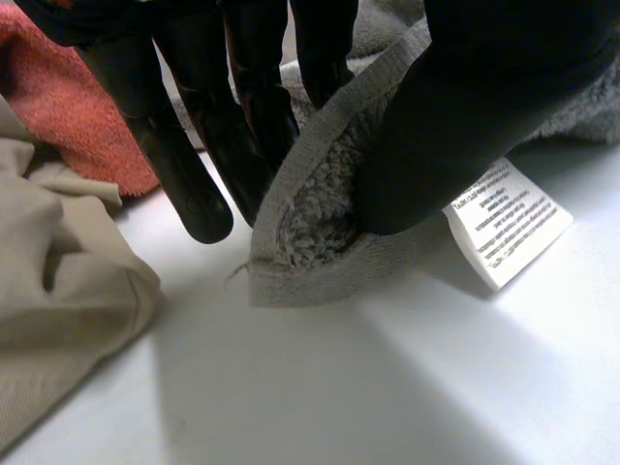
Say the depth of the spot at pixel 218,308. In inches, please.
5.4
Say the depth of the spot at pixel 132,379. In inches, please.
4.7
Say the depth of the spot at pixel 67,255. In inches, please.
5.4
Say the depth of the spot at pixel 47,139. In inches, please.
8.4
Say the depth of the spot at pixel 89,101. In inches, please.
8.4
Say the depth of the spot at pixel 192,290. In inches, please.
6.0
